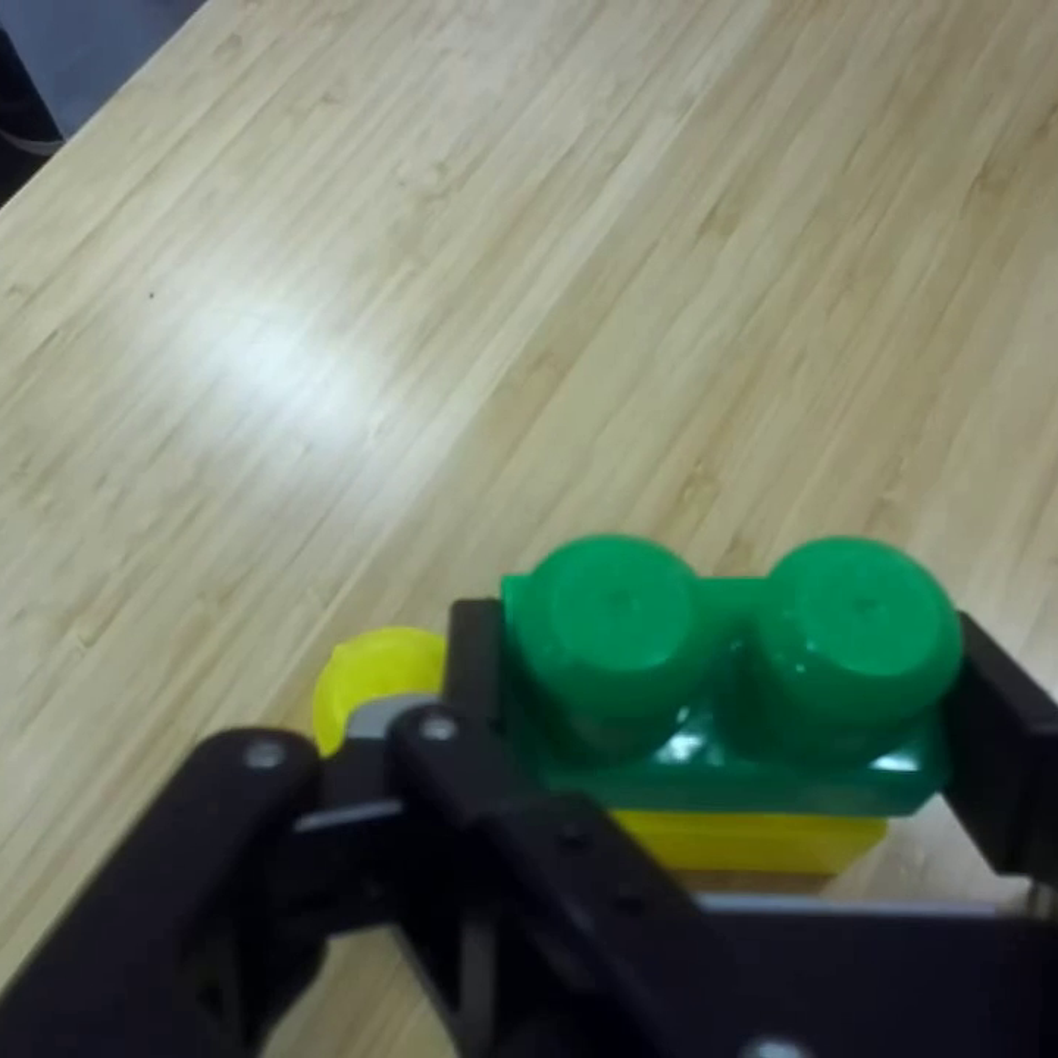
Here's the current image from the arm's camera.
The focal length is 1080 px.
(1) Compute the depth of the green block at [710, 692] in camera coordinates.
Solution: 147 millimetres.
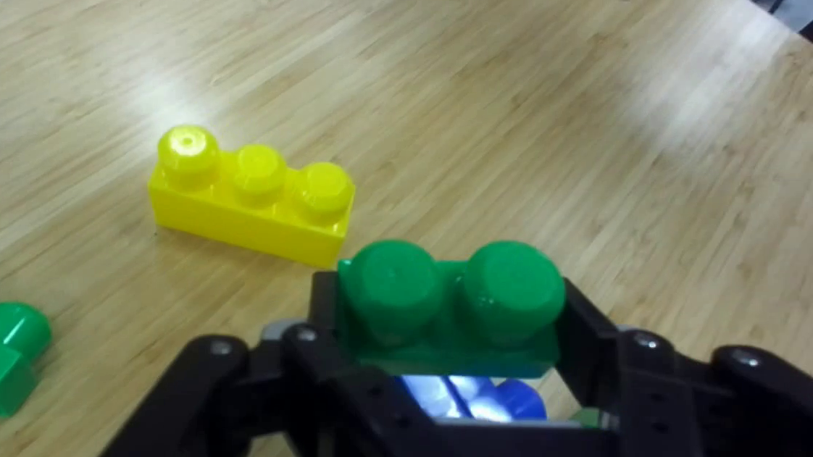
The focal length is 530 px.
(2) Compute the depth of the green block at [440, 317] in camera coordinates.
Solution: 145 millimetres.
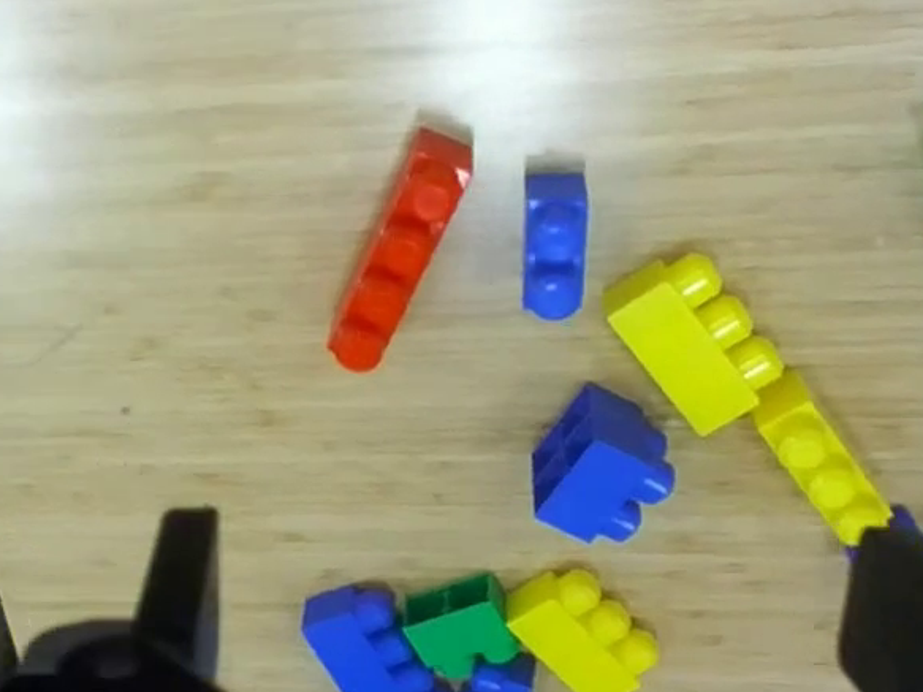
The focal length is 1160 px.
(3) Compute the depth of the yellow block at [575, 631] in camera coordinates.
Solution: 760 millimetres.
